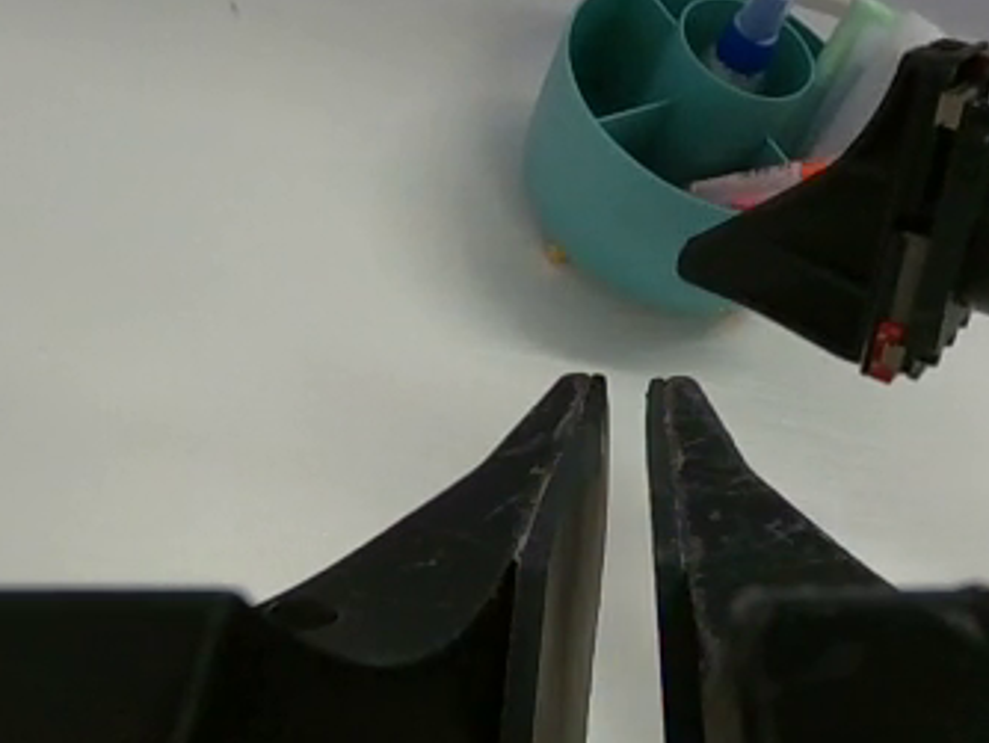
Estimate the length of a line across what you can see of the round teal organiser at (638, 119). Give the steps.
True size ≈ 9.4 cm
Edge pixels: (546, 84), (745, 167)
Apparent size = √((745 − 546)² + (167 − 84)²) = 216 px
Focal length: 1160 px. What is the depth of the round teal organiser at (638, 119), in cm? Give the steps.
Distance = focal length × true size / apparent size = 1160 × 9.4 / 216 = 50.5 cm
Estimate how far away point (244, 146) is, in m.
0.512
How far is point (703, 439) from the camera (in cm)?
11.7
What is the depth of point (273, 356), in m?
0.459
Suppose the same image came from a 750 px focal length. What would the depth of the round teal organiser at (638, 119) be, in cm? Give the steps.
Distance = focal length × true size / apparent size = 750 × 9.4 / 216 = 32.6 cm
